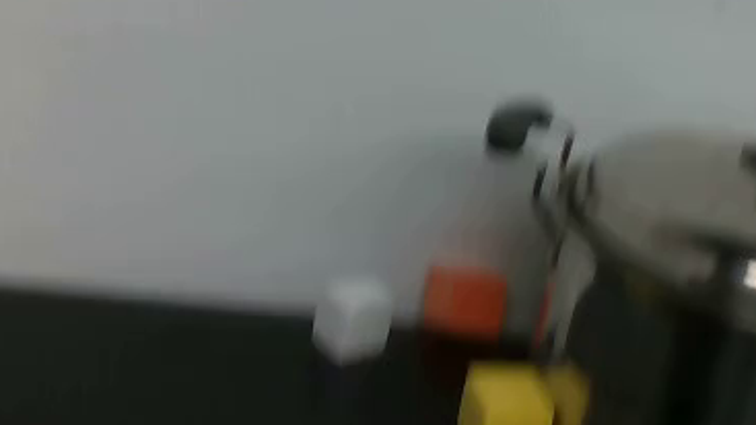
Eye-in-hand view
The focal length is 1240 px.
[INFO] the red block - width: 50 millimetres
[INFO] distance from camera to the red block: 760 millimetres
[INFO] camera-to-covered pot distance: 568 millimetres
